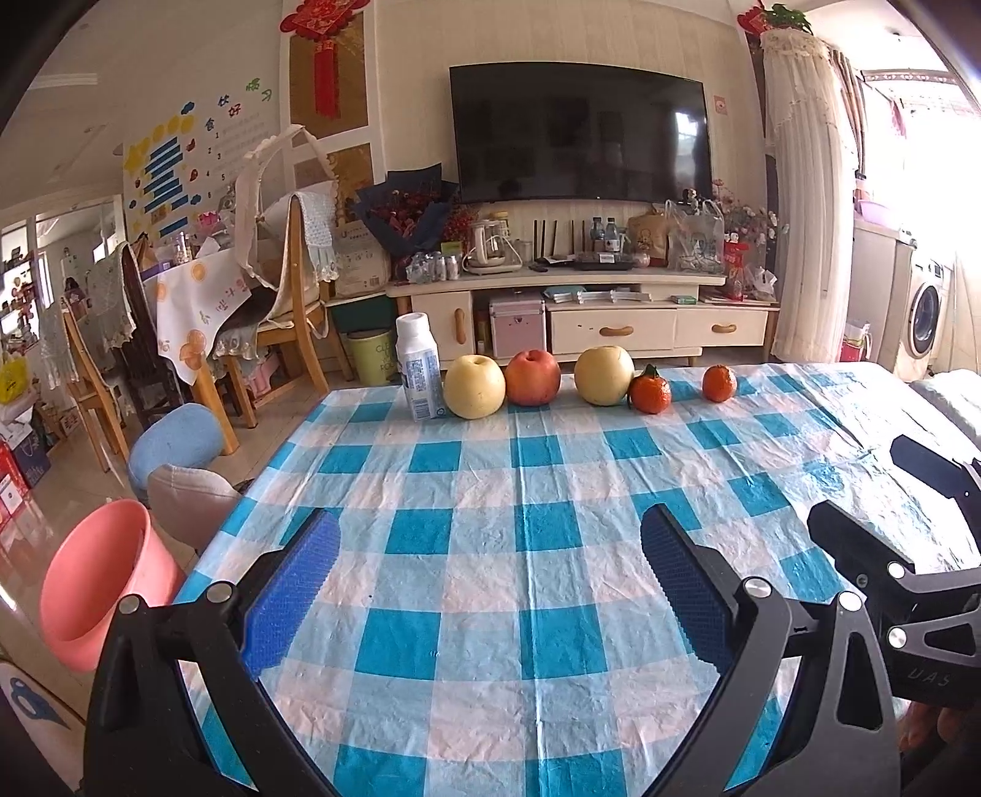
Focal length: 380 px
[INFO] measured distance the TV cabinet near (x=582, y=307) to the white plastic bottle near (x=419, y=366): 114 centimeters
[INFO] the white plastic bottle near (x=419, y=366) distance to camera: 45 centimeters
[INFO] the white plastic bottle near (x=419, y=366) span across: 5 centimeters
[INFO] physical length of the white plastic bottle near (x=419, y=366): 14 centimeters
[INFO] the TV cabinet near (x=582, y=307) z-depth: 144 centimeters
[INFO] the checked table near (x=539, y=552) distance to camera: 29 centimeters
